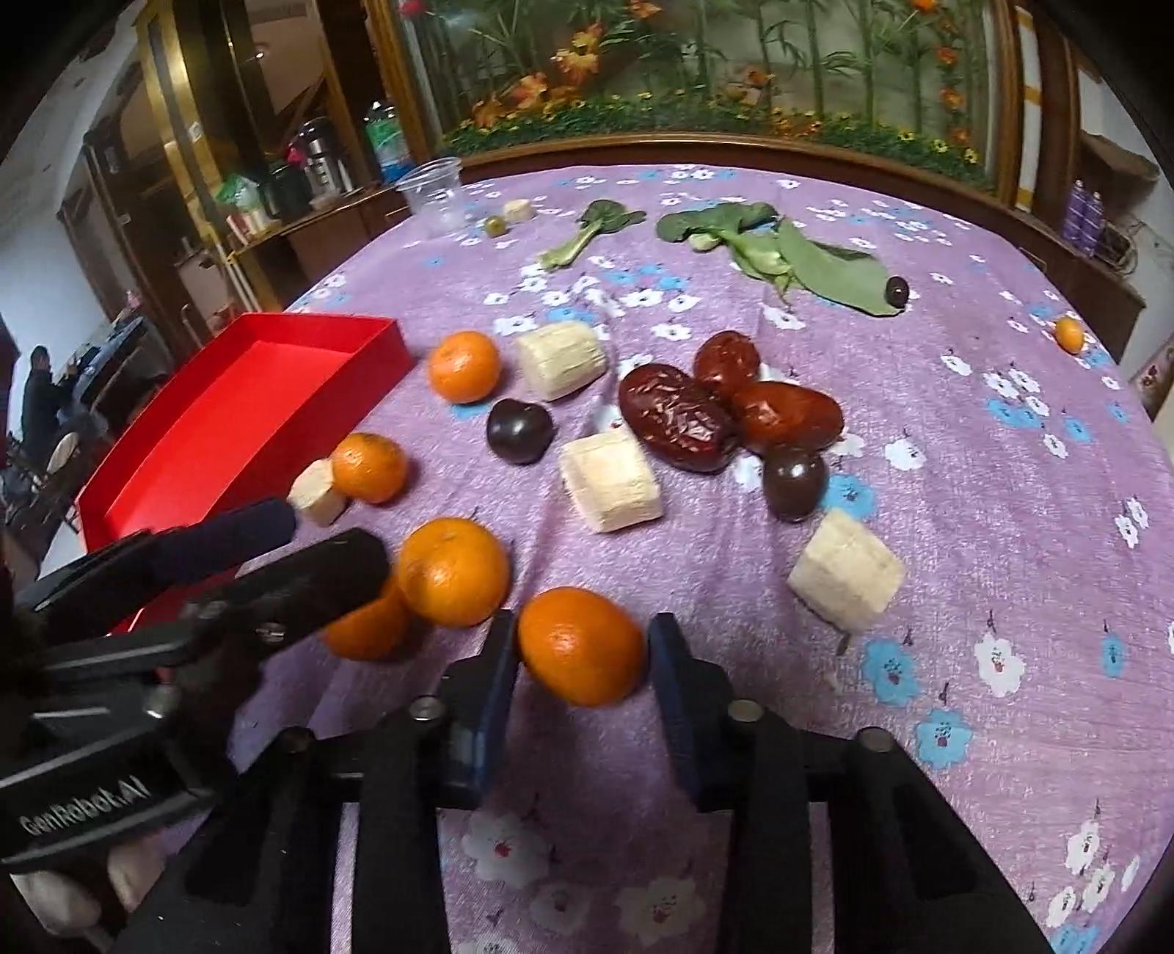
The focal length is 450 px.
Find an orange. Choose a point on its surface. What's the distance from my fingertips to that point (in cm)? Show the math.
Where the fingertips would meet: pixel (583, 630), depth ≈ 12.9 cm
Orange: pixel (580, 643), depth ≈ 10.3 cm
Ahead = object depth - fingertip depth = 10.3 - 12.9 = -2.6 cm
Right of the fingertips ≈ -0.1 cm
Down from the fingertips ≈ -0.4 cm
Distance = √(ahead² + right² + down²) = √((-2.6)² + (-0.1)² + (-0.4)²) = 2.6 cm
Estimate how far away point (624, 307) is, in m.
0.252
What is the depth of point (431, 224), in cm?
41.8
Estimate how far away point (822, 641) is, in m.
0.121
